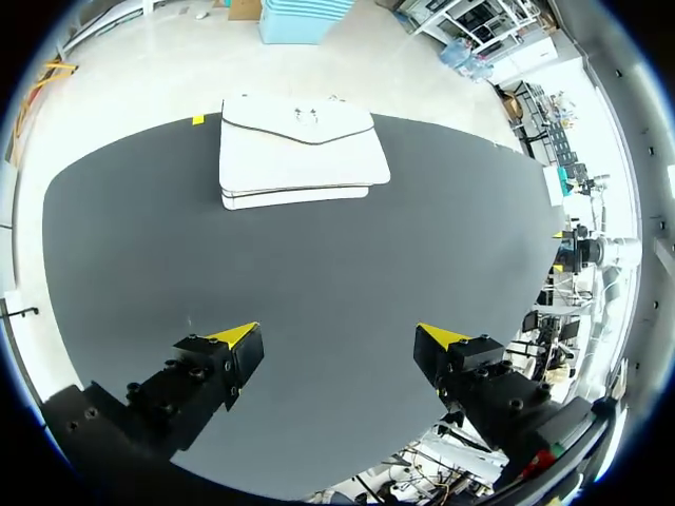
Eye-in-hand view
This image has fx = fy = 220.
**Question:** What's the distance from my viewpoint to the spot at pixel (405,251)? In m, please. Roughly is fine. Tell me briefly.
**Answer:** 0.35 m.

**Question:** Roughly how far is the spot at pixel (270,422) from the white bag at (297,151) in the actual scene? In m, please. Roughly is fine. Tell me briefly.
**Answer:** About 0.36 m, straight-line.

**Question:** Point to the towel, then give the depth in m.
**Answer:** I don't see any towel in this image.

